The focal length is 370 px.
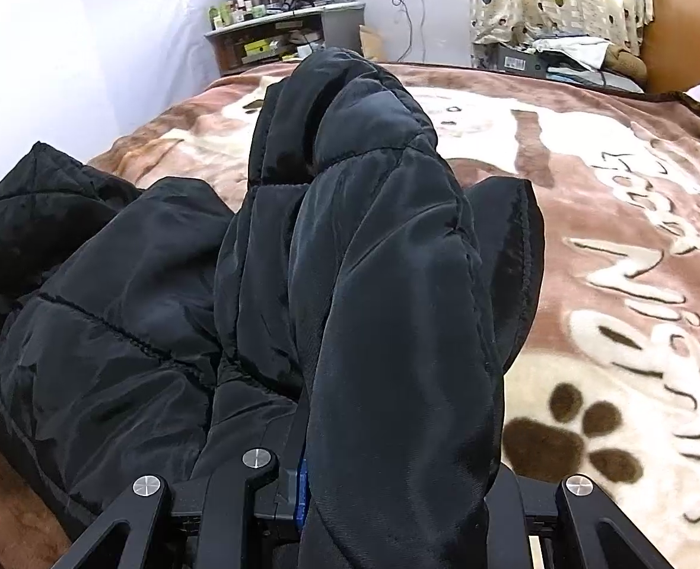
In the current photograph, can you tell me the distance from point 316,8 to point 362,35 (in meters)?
0.374

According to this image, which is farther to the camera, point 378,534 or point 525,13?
point 525,13

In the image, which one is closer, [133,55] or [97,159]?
[97,159]

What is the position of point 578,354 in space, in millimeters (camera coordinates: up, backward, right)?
(-62, -280, 206)

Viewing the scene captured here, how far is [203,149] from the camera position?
67.4cm

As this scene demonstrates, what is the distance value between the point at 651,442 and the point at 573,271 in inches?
8.16

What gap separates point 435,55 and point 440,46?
63mm

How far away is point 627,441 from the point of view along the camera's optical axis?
216 mm

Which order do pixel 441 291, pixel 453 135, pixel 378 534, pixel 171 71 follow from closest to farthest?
pixel 378 534
pixel 441 291
pixel 453 135
pixel 171 71

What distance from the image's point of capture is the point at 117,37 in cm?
107.2

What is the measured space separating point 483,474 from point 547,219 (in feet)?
1.383

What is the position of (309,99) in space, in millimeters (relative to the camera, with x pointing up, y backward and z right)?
(77, -139, -17)

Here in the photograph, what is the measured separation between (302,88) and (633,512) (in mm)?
351

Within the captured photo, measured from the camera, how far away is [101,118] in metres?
1.173

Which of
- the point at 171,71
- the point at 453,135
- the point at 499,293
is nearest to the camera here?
the point at 499,293

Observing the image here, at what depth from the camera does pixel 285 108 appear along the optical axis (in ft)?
0.474

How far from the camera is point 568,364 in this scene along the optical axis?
276 mm

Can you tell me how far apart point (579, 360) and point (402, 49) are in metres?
1.947

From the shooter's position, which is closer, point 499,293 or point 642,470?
point 499,293

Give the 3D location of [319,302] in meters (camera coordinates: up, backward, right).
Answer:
(-0.006, -0.119, -0.010)

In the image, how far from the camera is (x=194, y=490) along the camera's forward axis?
0.225 feet

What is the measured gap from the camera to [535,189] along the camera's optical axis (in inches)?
17.70

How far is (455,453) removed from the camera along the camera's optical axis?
0.067 meters
